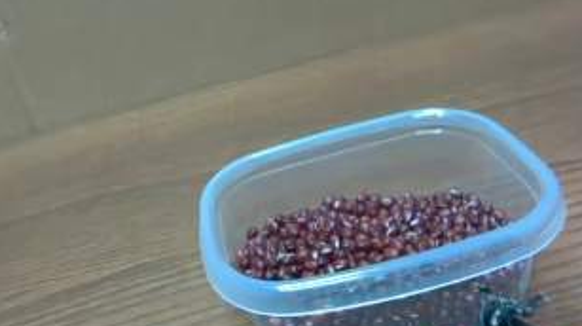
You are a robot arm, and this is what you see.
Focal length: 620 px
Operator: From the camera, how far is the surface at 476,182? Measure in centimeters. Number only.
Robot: 35.0
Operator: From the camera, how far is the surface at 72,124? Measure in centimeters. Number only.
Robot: 61.4
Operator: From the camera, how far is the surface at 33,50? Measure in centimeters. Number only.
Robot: 57.0
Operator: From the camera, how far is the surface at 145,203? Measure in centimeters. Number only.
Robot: 46.3
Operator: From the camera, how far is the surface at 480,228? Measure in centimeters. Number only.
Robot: 32.6
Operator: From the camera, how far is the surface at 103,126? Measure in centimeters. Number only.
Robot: 59.4
